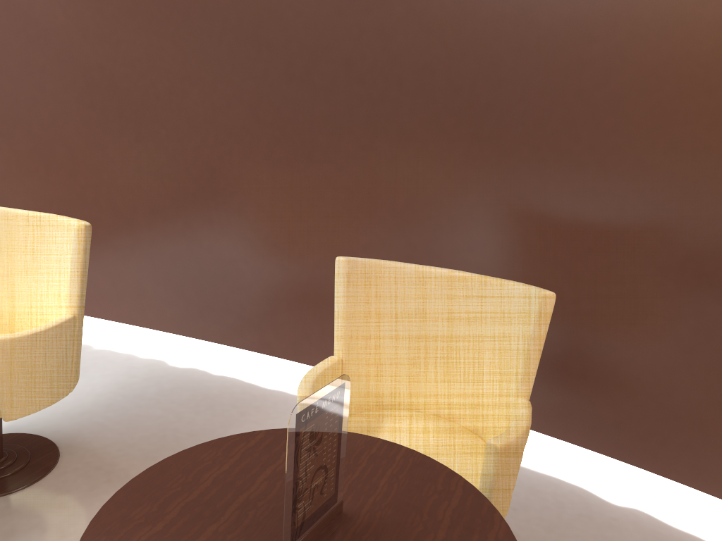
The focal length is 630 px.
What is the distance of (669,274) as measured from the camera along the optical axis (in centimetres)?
246

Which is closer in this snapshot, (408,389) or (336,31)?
(408,389)

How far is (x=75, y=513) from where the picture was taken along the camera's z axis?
2299 millimetres

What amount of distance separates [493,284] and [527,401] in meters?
0.39

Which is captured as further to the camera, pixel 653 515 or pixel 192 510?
pixel 653 515

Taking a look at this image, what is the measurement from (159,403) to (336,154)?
153 centimetres

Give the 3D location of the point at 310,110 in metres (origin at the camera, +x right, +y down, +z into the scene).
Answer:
(-0.25, -0.79, 3.11)

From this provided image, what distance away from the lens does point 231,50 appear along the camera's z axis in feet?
10.5

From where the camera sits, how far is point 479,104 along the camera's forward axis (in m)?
2.74

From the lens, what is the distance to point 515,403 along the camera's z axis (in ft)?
6.34

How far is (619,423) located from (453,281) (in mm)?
1130

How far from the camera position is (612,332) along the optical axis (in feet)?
8.63

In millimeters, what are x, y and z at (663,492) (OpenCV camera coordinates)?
(1297, 953, 2679)

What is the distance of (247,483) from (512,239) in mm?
1768

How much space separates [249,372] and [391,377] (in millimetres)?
1493

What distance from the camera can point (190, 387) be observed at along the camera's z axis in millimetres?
3320

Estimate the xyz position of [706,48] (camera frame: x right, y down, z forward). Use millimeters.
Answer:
(1247, -799, 2254)

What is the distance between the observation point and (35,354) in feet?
7.27

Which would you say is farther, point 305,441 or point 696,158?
point 696,158

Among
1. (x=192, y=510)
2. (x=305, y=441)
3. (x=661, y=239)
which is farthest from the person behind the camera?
(x=661, y=239)

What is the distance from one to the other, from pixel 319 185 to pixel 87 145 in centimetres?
148

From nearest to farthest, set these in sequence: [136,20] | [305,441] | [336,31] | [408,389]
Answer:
[305,441], [408,389], [336,31], [136,20]

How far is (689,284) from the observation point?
2.43 m
